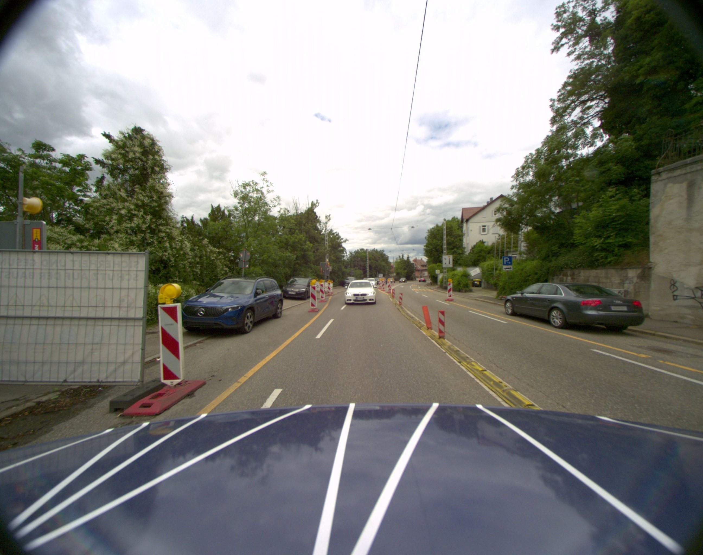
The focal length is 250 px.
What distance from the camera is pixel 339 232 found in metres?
62.0

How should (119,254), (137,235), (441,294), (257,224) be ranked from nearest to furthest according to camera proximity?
(119,254) < (137,235) < (257,224) < (441,294)

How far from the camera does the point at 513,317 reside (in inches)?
388

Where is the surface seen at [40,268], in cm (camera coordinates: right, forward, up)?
(-413, 326, 15)

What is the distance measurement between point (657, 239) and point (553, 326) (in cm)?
449

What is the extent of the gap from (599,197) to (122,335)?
16700 mm

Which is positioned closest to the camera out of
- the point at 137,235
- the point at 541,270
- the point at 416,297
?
the point at 137,235

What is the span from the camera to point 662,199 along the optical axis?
25.2 ft

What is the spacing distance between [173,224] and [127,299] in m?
11.1

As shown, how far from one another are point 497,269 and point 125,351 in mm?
35283

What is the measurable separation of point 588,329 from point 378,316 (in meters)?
6.63

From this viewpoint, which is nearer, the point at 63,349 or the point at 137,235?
the point at 63,349

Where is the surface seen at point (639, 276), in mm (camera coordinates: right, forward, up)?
(9875, 8505, 125)

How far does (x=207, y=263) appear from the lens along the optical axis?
14.5 meters

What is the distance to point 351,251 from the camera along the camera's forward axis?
3046 inches

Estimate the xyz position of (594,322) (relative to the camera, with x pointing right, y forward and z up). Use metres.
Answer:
(6.38, 6.51, -1.10)

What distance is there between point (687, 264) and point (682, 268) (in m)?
0.15

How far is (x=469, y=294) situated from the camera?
23619mm

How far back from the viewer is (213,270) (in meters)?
14.9

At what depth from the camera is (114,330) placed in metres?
3.25

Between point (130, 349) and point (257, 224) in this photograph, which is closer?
point (130, 349)

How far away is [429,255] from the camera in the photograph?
175 ft
